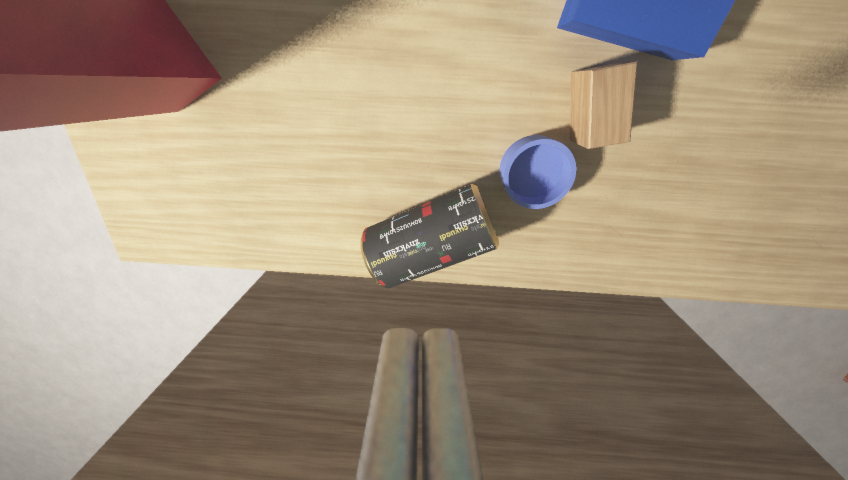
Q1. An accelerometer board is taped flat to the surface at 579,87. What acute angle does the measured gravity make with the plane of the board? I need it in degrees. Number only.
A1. 0

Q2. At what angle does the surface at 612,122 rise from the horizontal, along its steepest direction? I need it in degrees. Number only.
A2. 0

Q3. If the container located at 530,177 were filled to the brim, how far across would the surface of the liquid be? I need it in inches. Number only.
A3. 2

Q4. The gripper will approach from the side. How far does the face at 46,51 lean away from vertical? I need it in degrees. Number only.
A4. 0

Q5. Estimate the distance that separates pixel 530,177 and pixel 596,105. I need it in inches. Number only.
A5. 3

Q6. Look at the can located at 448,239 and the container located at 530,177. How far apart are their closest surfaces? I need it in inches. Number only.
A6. 1

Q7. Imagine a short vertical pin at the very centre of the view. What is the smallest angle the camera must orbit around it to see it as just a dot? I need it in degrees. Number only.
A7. 26

